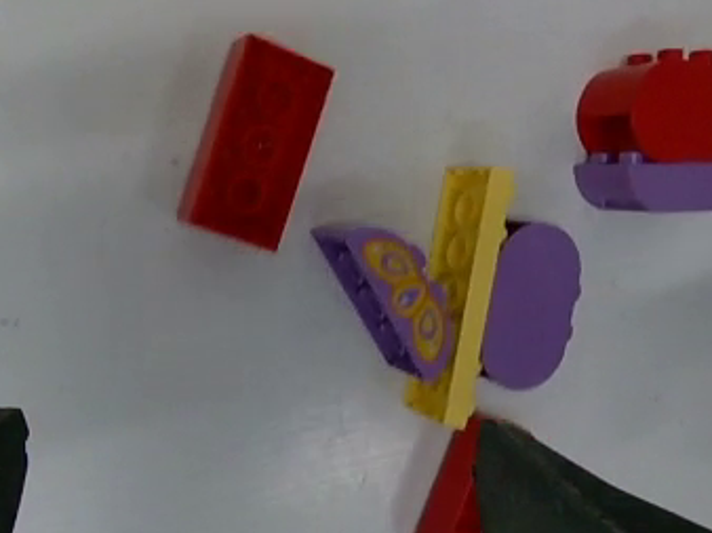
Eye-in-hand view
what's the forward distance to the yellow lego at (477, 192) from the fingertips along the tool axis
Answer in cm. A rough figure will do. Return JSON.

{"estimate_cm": 15}

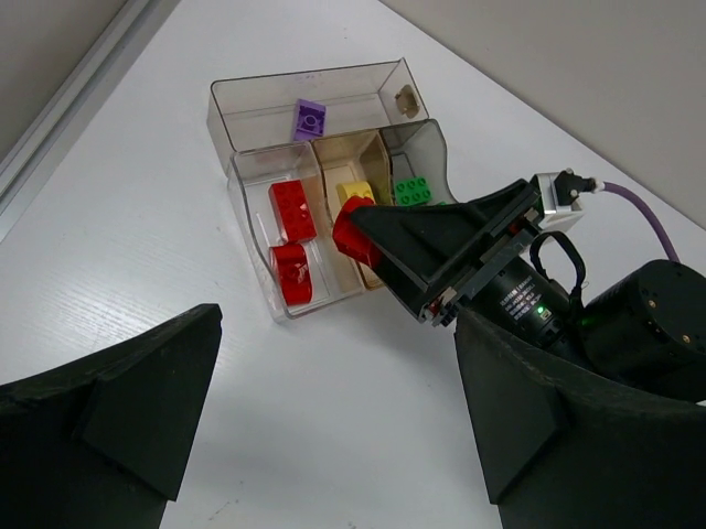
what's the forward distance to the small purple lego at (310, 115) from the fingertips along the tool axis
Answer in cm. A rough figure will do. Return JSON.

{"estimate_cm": 35}

